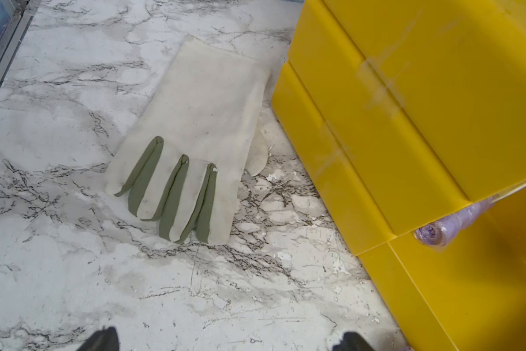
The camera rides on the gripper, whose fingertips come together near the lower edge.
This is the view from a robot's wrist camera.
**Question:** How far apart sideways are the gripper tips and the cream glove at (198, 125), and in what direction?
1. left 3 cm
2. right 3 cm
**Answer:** 1

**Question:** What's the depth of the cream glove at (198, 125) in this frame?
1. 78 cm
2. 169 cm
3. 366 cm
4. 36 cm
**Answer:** 4

